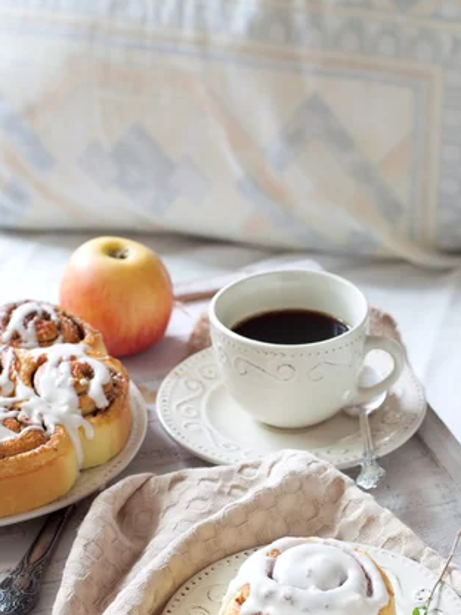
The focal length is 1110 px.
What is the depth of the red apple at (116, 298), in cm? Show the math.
Edges: (74, 250), (164, 335)
Physical span ~ 12.7 cm
Apparent span = sqrt((164 - 74)**2 + (335 - 250)**2) = 124 px
Depth = focal length * physical span / apparent span = 1110 * 12.7 / 124 = 113.7 cm
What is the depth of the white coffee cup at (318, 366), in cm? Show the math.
Edges: (213, 348), (403, 349)
Physical span ~ 16.6 cm
Apparent span = sqrt((403 - 213)**2 + (349 - 348)**2) = 190 px
Depth = focal length * physical span / apparent span = 1110 * 16.6 / 190 = 97.0 cm
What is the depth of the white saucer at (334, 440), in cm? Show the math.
Edges: (154, 401), (421, 424)
Physical span ~ 24.3 cm
Apparent span = sqrt((421 - 154)**2 + (424 - 401)**2) = 268 px
Depth = focal length * physical span / apparent span = 1110 * 24.3 / 268 = 100.6 cm
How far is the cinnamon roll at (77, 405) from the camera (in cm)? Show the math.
Edges: (29, 350), (105, 463)
Physical span ~ 11.9 cm
Apparent span = sqrt((105 - 29)**2 + (463 - 350)**2) = 136 px
Depth = focal length * physical span / apparent span = 1110 * 11.9 / 136 = 97.1 cm
